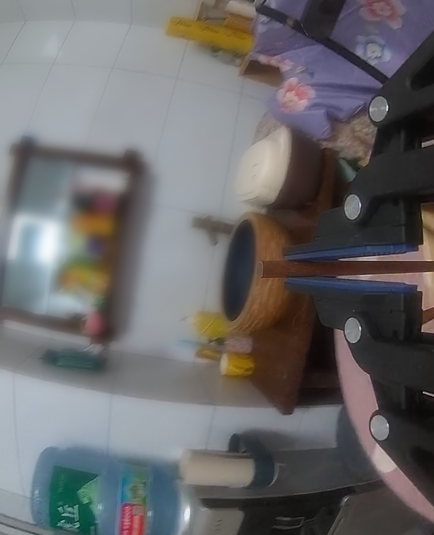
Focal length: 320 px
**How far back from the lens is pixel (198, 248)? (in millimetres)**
Roughly 1235 mm.

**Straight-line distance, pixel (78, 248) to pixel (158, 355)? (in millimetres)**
Close to 514 mm.

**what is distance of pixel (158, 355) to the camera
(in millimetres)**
Somewhere near 1205 mm.

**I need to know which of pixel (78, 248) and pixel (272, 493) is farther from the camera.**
Pixel (78, 248) is farther.

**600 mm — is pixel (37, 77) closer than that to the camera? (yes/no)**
No.

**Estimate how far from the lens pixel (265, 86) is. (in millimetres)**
The camera is 1293 mm from pixel (265, 86).

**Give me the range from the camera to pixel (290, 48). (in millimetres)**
Around 972 mm.

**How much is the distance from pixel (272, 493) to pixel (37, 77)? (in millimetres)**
Roughly 1772 mm.

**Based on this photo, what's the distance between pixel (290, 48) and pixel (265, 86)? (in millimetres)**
Straight line: 326 mm.

